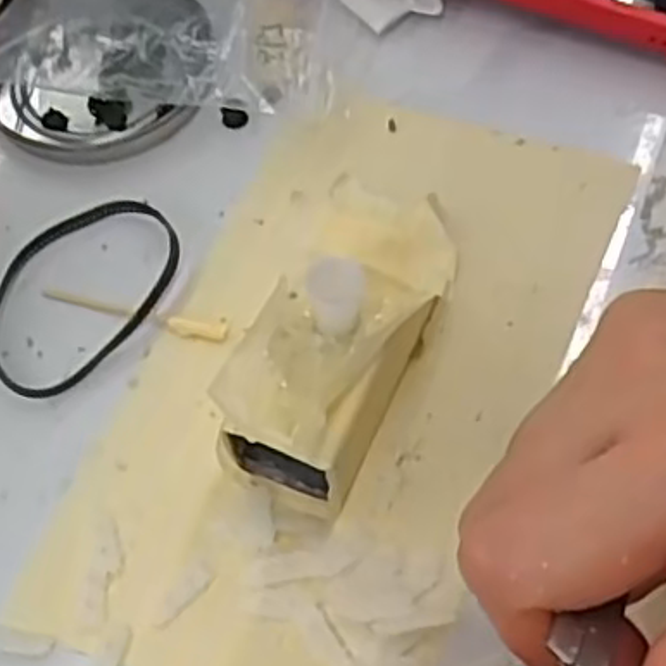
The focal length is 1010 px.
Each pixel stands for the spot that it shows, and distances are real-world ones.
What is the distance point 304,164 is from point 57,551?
5.50 inches

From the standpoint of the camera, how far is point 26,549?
0.27 m

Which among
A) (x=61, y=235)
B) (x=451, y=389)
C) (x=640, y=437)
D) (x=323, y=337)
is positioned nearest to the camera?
(x=640, y=437)

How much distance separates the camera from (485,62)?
13.67 inches

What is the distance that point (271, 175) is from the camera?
1.054 ft

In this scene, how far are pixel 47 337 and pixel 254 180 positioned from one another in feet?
0.27

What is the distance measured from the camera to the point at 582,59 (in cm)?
34.7

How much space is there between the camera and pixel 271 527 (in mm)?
262

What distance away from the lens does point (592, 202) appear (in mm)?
312

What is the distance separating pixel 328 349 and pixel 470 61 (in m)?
0.14

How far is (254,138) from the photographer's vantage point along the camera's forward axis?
327 mm

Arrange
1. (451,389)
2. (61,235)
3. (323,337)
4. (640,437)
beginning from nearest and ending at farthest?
1. (640,437)
2. (323,337)
3. (451,389)
4. (61,235)

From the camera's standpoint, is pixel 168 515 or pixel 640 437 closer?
pixel 640 437

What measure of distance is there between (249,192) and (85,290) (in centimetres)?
5.9

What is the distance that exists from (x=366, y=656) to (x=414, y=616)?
0.051ft

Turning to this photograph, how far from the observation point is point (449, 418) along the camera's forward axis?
278 mm

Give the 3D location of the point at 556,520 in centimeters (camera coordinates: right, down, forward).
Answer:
(3.8, 3.2, 16.8)

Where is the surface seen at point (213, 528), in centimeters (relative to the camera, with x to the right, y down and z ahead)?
(-3.2, 5.2, 26.4)

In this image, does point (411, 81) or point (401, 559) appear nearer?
point (401, 559)

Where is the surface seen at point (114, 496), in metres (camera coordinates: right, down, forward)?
(-0.060, 0.045, 0.272)

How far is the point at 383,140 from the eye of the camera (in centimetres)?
33.0

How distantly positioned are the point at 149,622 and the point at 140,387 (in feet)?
0.23

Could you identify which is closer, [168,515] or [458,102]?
[168,515]
